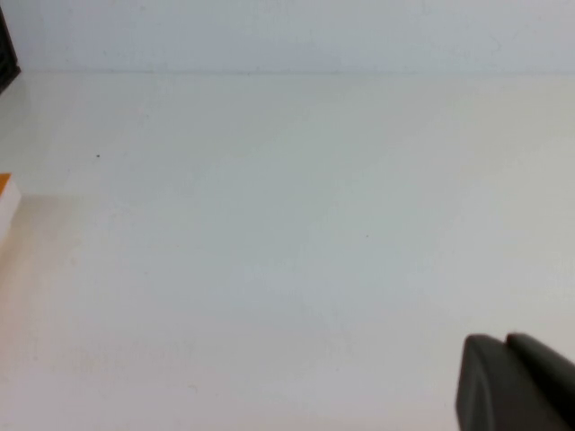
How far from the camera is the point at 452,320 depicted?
321mm

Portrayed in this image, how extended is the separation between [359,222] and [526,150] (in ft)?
0.591

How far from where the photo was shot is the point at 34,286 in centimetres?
33.4

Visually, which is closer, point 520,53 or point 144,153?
point 144,153

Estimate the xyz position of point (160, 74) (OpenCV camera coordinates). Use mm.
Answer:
(-129, -157, 564)

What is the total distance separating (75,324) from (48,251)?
70 mm

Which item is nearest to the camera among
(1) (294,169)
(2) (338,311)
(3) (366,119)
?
(2) (338,311)

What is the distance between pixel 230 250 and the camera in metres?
0.361

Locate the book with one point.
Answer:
(6, 193)

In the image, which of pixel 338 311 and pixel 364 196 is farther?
pixel 364 196

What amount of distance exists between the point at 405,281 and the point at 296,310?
0.073 metres

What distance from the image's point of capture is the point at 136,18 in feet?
1.780

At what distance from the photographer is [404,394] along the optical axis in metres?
0.282

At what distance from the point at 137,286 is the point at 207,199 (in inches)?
3.75

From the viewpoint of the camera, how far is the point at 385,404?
0.910ft

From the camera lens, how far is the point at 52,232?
37.3 centimetres

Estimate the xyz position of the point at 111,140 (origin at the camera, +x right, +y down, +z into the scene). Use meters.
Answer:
(-0.147, -0.074, 0.464)

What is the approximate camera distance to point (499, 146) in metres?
0.469
